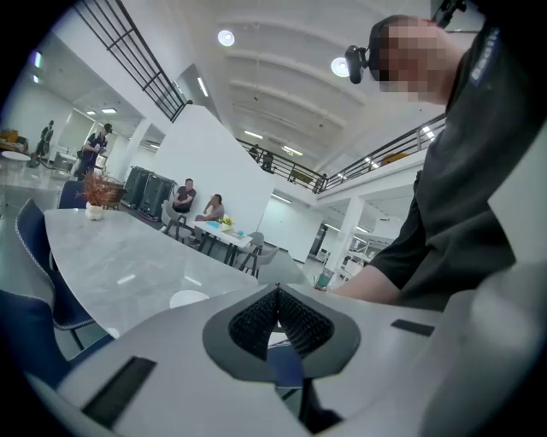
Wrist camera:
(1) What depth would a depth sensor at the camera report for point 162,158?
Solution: It's about 2.81 m away.
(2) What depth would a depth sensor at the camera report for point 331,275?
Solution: It's about 2.11 m away.
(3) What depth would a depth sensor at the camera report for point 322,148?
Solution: It's about 5.33 m away.
